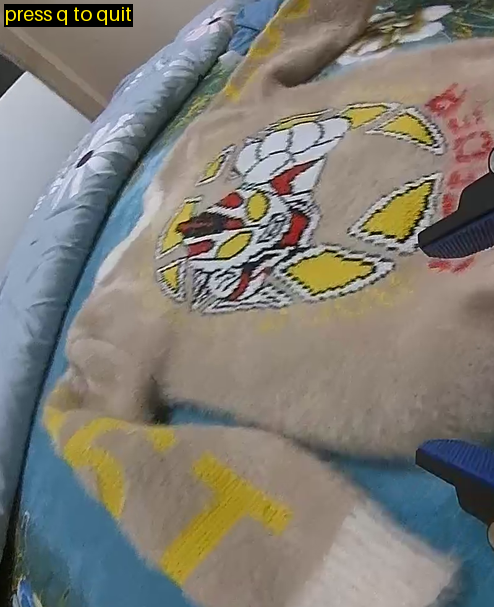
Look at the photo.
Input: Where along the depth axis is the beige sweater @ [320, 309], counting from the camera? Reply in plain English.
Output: Its depth is about 7.6 inches.
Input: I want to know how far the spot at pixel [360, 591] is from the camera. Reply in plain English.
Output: Somewhere near 4.2 inches.
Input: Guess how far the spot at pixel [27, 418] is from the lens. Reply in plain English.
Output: Estimated at 17.7 inches.
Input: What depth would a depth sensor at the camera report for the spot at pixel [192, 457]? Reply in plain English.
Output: Estimated at 6.9 inches.
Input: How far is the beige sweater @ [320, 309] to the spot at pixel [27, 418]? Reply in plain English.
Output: Straight line: 17.9 inches.
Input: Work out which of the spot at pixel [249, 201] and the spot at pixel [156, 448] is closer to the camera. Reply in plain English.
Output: It's the spot at pixel [156, 448].
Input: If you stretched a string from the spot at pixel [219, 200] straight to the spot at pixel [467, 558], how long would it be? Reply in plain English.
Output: That's roughly 11.9 inches.
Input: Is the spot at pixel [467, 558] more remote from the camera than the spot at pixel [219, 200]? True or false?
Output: False
